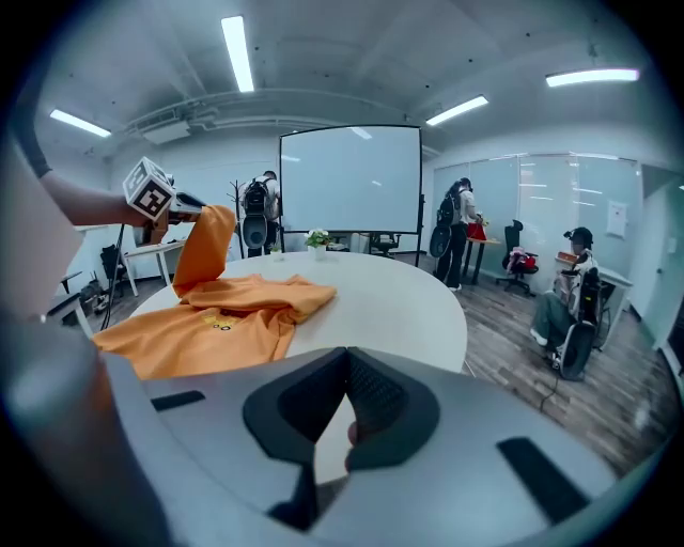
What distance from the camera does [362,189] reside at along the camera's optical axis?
120.5 centimetres

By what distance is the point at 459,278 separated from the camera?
205.1cm

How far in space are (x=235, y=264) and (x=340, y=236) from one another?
210.6cm

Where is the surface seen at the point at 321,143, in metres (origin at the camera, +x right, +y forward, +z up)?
(-0.220, 1.116, 1.045)

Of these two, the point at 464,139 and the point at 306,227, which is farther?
the point at 464,139

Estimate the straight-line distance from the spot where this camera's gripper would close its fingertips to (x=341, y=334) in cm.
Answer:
16.4

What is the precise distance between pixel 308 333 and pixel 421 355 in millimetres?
184

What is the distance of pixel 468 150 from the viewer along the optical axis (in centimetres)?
251.0

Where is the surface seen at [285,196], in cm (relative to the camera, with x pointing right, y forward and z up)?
(-54.6, 129.6, 65.8)

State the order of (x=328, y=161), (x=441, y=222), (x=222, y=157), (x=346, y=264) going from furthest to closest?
(x=222, y=157) > (x=441, y=222) > (x=328, y=161) > (x=346, y=264)

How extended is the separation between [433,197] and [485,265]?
2.19 m

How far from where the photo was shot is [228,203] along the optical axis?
99.72 inches

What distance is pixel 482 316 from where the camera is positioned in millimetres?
1424

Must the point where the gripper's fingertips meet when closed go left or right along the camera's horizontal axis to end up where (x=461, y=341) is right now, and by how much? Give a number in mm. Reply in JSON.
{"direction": "right", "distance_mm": 196}

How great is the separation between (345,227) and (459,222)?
153.0 cm

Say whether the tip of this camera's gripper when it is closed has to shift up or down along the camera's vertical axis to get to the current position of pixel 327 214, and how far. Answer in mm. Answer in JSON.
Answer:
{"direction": "up", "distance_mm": 528}

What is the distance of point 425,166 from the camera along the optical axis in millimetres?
3543

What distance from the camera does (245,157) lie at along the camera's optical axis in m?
2.42

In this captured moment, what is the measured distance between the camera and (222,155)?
225.1cm

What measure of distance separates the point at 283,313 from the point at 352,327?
124 mm

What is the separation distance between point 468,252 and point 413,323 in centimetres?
305.1

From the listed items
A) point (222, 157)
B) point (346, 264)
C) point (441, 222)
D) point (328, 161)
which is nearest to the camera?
point (346, 264)

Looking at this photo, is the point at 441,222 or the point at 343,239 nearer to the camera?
the point at 441,222

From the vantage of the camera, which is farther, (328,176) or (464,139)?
(464,139)

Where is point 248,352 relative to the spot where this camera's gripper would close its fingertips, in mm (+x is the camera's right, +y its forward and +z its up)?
(-131, 83, -60)

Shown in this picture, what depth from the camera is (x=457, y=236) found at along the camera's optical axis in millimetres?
1852

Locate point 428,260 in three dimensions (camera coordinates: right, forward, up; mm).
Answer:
(1955, 3701, 258)
